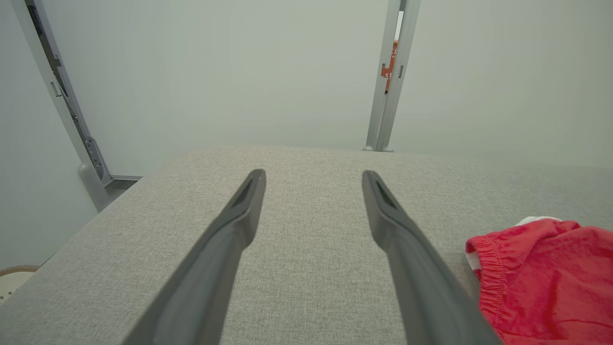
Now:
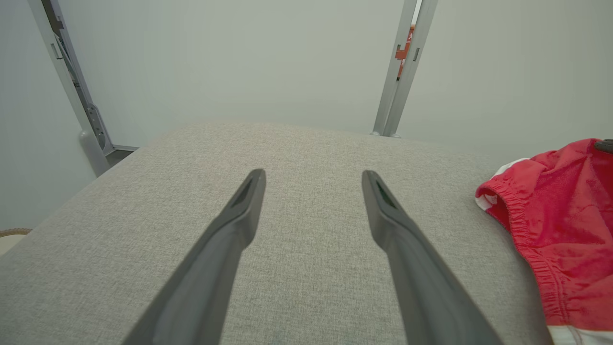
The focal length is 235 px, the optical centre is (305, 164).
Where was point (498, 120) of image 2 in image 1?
[485, 127]
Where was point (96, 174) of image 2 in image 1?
[98, 208]
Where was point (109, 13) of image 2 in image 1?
[105, 50]
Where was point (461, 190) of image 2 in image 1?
[451, 200]
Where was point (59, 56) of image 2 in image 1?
[58, 94]
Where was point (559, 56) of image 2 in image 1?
[535, 63]
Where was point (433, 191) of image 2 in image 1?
[425, 202]
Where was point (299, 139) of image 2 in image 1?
[295, 160]
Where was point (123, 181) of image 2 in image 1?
[128, 213]
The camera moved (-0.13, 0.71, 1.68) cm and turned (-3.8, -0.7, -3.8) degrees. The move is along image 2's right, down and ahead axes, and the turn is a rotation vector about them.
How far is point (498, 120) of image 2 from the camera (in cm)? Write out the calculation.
Same point in image 1: (485, 127)
Lens distortion: small
Corrected for the turn = (485, 127) rotated by (3.8, 0.7, 3.8) degrees = (494, 123)
Shift in x = 494 − 498 = -4 px, too small to triangulate
Estimated depth ≈ 70.4 cm
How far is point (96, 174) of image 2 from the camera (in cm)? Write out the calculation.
Same point in image 1: (98, 208)
Lens distortion: too large to triangulate
Estimated depth ≈ 67.2 cm
